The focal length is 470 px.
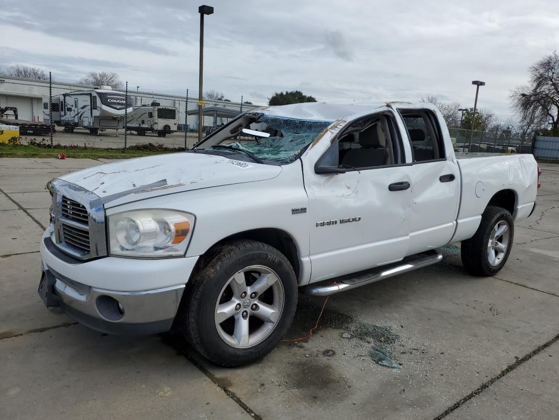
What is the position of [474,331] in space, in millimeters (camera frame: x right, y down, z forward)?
(1571, 977, 3818)

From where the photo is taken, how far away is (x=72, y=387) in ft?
9.21

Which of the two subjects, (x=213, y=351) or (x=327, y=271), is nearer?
(x=213, y=351)

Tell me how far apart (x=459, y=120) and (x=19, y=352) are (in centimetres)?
6586

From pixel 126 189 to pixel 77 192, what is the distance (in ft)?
1.22

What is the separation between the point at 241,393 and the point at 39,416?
3.60 ft

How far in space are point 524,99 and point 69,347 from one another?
4475 cm

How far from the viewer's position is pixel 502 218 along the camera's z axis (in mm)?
5012

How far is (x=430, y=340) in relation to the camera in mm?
3619

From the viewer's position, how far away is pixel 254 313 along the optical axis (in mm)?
3111

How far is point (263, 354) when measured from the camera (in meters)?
3.16

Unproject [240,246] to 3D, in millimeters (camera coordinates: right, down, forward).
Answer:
(-242, 226, 2939)

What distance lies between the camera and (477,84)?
29.1 metres

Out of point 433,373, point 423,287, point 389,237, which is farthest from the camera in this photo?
point 423,287

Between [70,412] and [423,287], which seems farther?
[423,287]

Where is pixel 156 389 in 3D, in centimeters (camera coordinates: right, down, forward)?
(-73, 107, 283)

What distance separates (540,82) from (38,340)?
45145 millimetres

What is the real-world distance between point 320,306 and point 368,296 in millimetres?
555

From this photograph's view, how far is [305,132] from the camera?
146 inches

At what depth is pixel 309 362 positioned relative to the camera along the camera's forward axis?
3225 mm

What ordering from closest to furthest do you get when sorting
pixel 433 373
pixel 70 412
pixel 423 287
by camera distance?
pixel 70 412 → pixel 433 373 → pixel 423 287

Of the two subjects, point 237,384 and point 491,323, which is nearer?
point 237,384

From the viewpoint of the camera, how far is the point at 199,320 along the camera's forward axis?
110 inches
